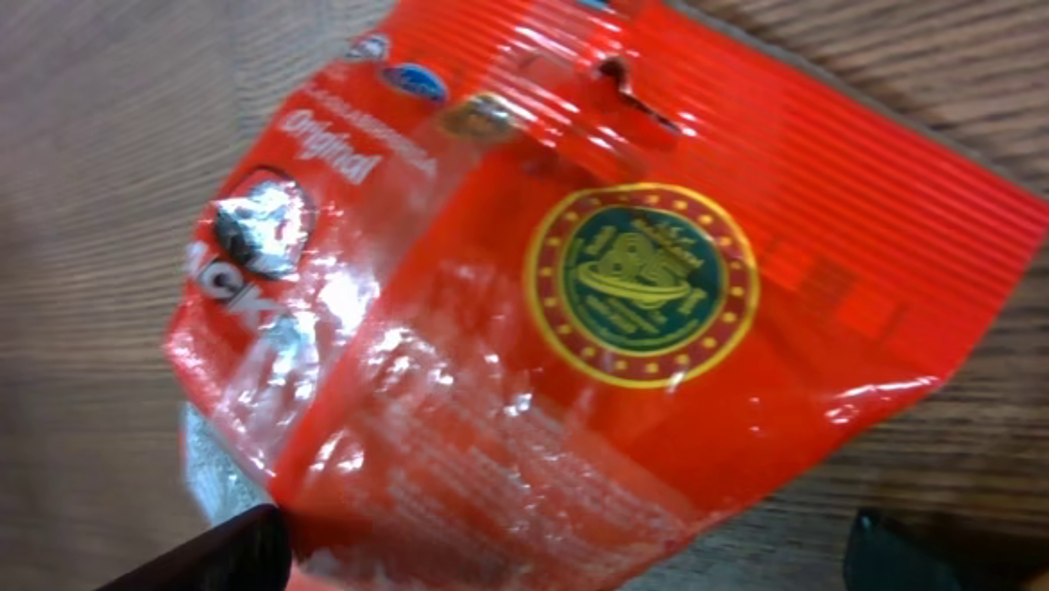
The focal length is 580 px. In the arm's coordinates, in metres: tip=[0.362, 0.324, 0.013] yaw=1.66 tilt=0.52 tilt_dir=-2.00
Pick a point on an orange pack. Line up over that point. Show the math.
Orange pack: pixel (591, 262)
Where the gripper would land: (566, 534)
Gap right in the picture ≈ 0.007 m
Gap up in the picture ≈ 0.045 m
Picture right, in the arm's axes = (cos(yaw), sin(yaw)) = (cos(1.66), sin(1.66)) = (-0.089, 0.996)
Picture up, in the arm's axes = (-sin(yaw), cos(yaw)) = (-0.996, -0.089)
Move = gap right × picture right + gap up × picture up = 0.007 × (-0.089, 0.996) + 0.045 × (-0.996, -0.089) = (-0.045, 0.003) m
New position = tip + move = (0.362, 0.324) + (-0.045, 0.003) = (0.317, 0.327) m
Distance to move = √((-0.045)² + 0.003²) = 0.045 m
Already lined up (within 0.02 m)? 0.045 ≥ 0.02, so no
